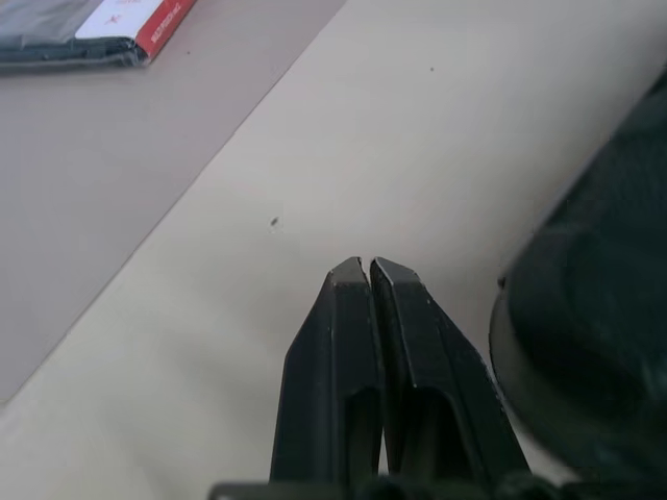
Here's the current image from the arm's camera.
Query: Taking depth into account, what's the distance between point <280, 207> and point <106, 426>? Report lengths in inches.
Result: 3.8 inches
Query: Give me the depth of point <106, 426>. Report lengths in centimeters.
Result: 13.6 centimeters
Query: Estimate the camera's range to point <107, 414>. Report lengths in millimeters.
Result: 139 millimeters
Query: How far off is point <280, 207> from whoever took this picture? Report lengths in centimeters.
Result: 16.1 centimeters
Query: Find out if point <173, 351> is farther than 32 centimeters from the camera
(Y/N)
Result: N
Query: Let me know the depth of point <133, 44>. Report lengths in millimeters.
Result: 252 millimeters
